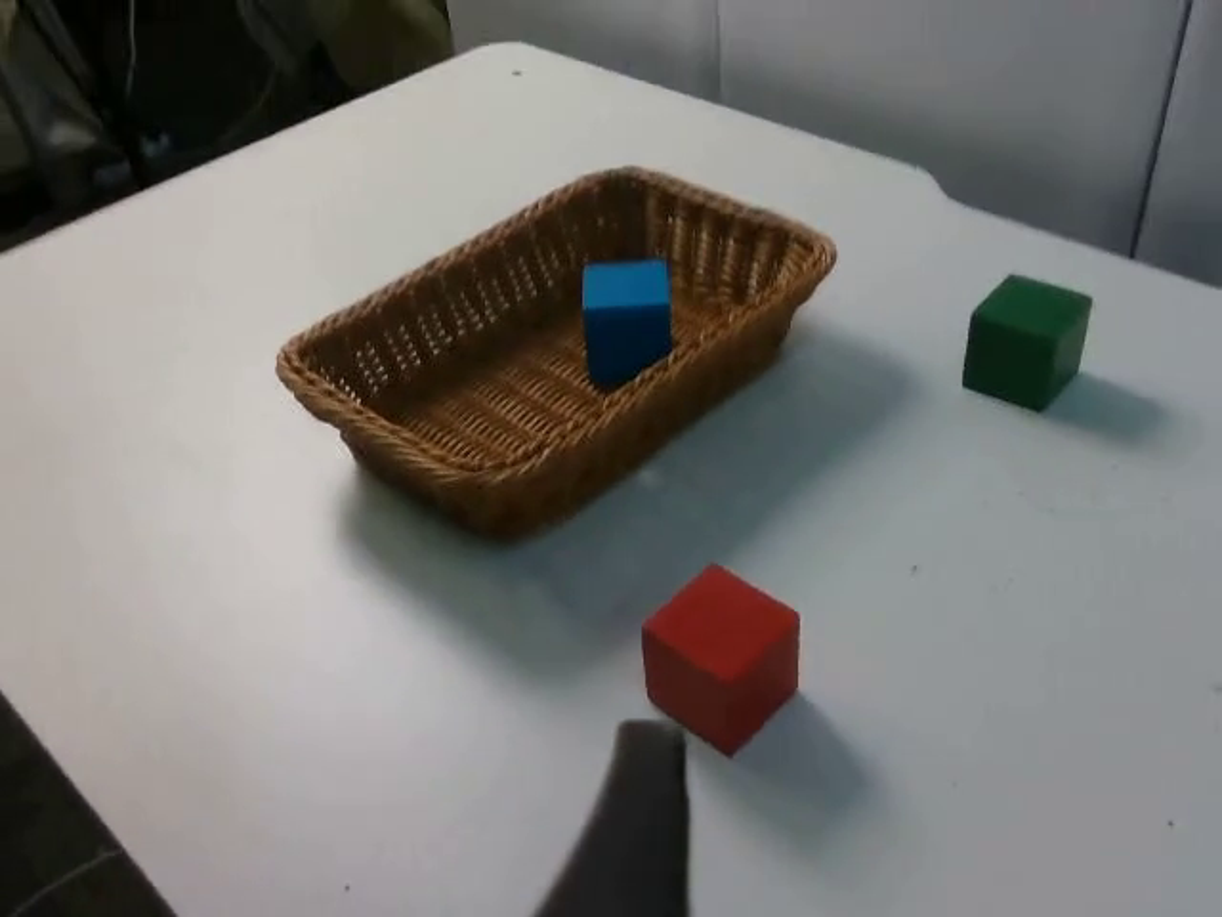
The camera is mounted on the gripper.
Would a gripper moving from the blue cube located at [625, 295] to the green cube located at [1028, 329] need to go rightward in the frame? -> yes
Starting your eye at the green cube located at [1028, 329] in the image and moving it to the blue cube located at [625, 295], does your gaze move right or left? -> left
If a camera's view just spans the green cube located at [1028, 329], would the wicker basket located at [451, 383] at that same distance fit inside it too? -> no
